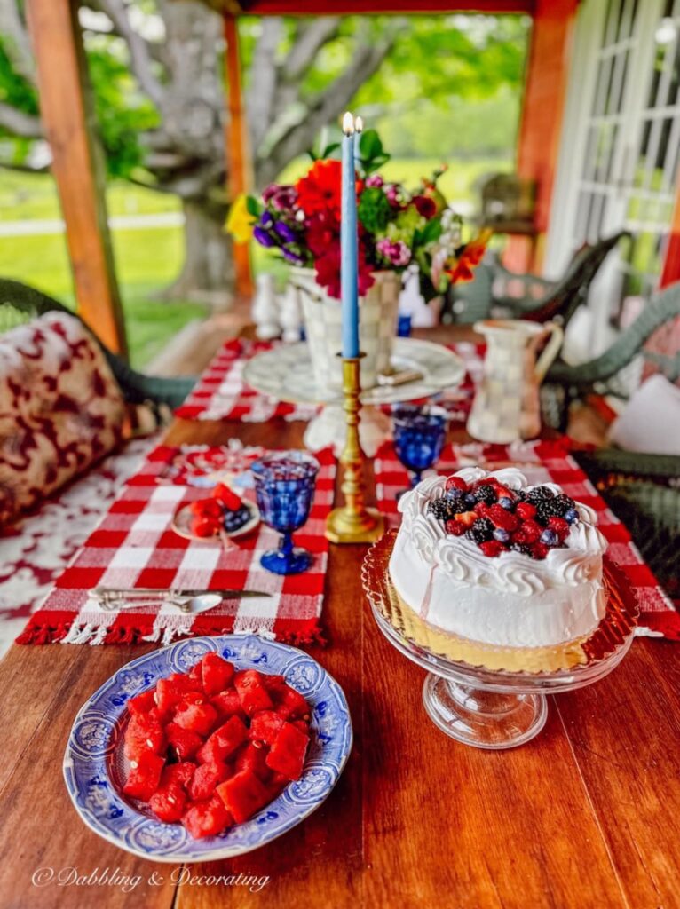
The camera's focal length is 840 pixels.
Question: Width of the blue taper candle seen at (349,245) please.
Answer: Approximately 0.8 inches

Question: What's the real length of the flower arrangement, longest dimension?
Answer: Approximately 14.7 inches

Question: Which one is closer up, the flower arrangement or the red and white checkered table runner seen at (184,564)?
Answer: The red and white checkered table runner

